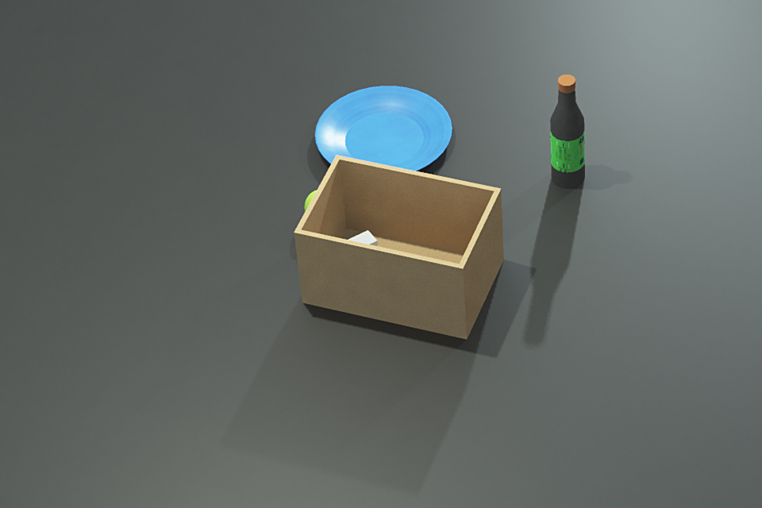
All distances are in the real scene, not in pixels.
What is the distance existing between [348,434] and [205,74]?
0.964 meters

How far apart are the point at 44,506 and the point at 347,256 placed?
65.4cm

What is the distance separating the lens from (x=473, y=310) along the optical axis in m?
4.413

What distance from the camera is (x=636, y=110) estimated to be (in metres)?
4.793

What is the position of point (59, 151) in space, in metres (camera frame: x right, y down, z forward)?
(-0.595, -0.190, 4.813)

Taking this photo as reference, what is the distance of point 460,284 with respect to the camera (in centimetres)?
431.9

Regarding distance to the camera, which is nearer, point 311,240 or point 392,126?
point 311,240

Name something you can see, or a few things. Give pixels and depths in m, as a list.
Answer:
- plate (385, 128): 4.796 m

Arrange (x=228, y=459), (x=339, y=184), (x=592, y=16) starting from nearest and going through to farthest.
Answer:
1. (x=228, y=459)
2. (x=339, y=184)
3. (x=592, y=16)

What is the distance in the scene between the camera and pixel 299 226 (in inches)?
172.66

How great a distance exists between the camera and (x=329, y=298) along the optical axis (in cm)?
446.2

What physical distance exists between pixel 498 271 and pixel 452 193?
0.169 meters

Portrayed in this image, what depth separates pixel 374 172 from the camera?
4.491 metres

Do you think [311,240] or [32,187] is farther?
[32,187]

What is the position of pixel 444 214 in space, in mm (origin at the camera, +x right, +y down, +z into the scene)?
(110, -68, 4501)

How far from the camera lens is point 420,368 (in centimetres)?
436.9

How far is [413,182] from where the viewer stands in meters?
4.474

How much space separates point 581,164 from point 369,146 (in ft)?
1.319
